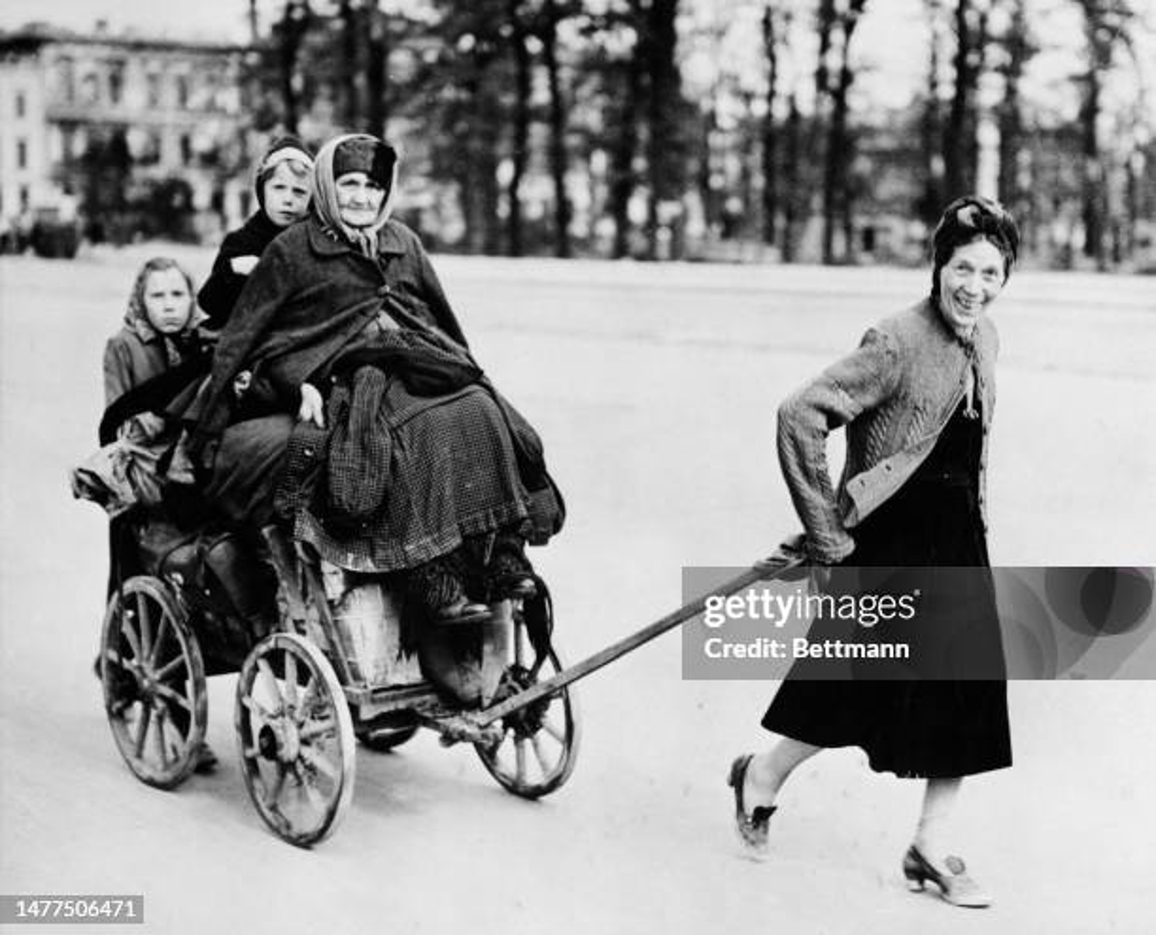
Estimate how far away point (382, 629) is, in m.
4.109
